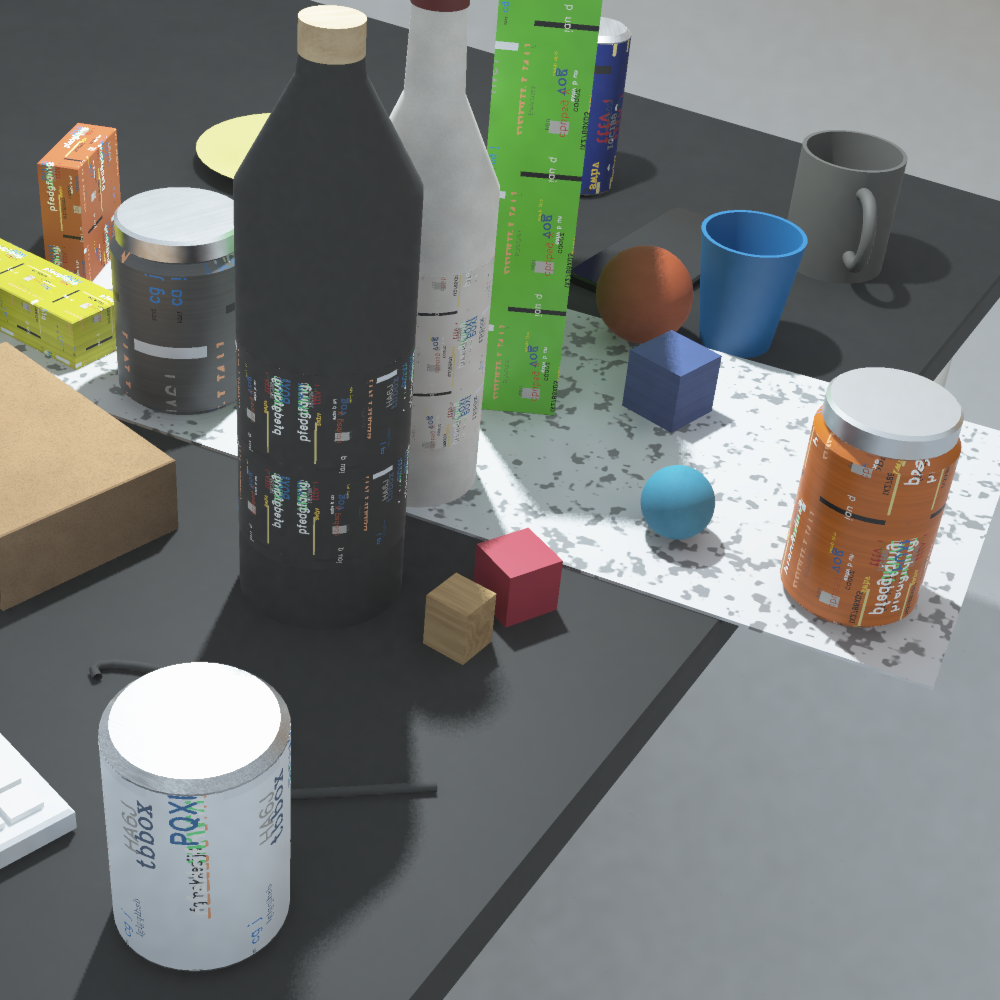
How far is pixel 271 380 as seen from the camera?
769mm

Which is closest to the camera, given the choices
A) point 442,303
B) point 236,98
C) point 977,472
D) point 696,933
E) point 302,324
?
point 302,324

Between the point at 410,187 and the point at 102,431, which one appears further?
the point at 102,431

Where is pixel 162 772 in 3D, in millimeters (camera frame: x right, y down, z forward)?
(-126, 102, 607)

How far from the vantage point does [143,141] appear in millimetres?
1339

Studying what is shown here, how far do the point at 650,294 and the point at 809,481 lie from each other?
263mm

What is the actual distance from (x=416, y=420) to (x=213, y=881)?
13.49 inches

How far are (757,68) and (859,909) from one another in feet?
8.21

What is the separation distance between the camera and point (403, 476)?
831 millimetres

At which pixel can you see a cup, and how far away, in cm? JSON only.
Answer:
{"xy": [746, 280], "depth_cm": 107.9}

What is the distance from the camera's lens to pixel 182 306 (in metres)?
0.95

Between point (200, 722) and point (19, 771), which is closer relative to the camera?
point (200, 722)

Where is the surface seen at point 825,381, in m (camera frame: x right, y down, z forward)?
(0.222, -0.081, 1.105)

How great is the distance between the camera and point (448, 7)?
2.618 feet

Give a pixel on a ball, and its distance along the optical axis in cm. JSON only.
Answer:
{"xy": [677, 502], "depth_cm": 91.0}

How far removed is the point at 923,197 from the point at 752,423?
1.410 feet

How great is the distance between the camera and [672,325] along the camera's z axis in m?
1.09

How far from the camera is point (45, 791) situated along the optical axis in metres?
0.72

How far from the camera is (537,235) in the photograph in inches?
37.97
